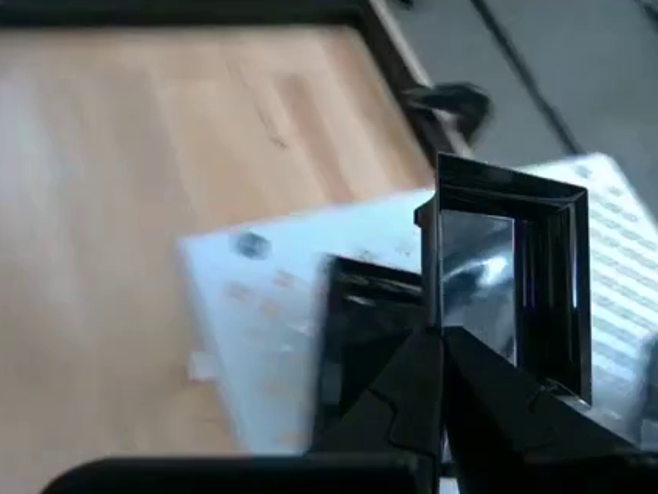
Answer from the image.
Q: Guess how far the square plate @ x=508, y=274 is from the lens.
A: About 12.5 cm.
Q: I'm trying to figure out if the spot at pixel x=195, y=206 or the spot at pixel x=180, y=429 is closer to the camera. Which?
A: The spot at pixel x=180, y=429.
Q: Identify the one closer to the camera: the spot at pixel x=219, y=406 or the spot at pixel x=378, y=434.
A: The spot at pixel x=378, y=434.
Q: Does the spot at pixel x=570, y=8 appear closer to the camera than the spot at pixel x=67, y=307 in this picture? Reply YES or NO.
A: NO.
